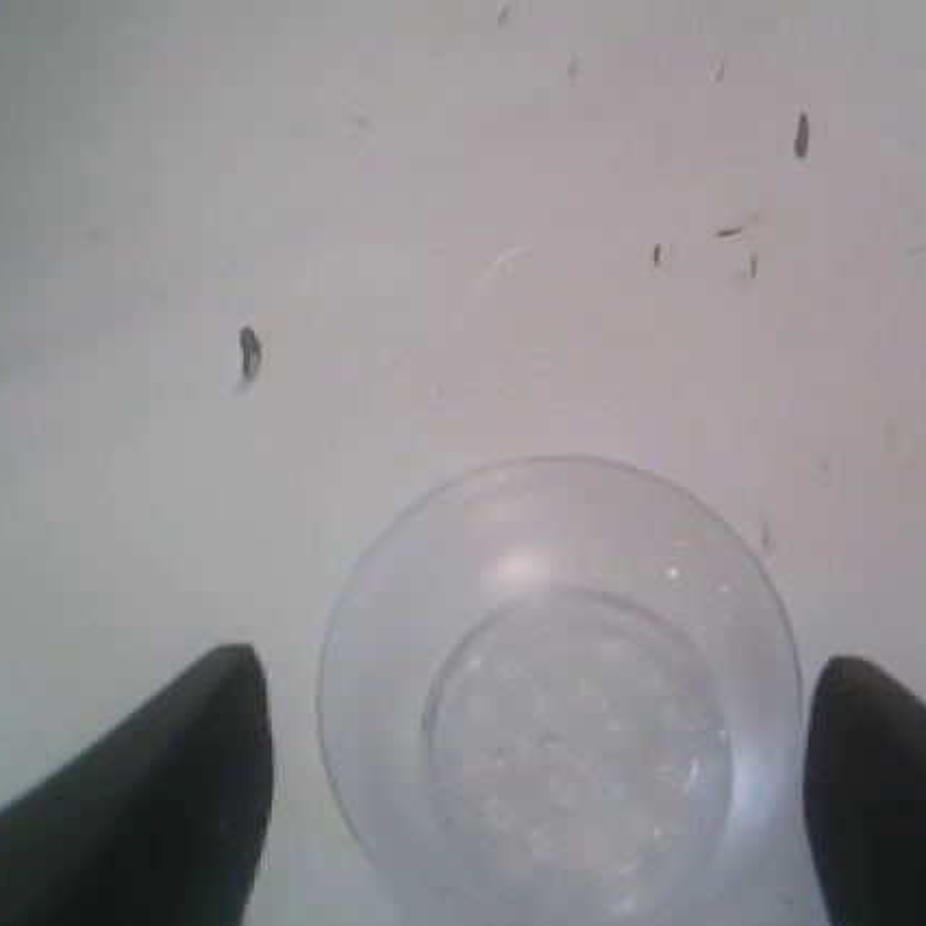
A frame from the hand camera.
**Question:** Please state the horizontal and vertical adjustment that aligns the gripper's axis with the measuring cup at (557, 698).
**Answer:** 0.5 centimetres right; 4.0 centimetres down

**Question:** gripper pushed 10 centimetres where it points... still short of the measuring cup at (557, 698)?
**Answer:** No

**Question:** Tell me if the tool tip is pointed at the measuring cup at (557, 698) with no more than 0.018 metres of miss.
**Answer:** No

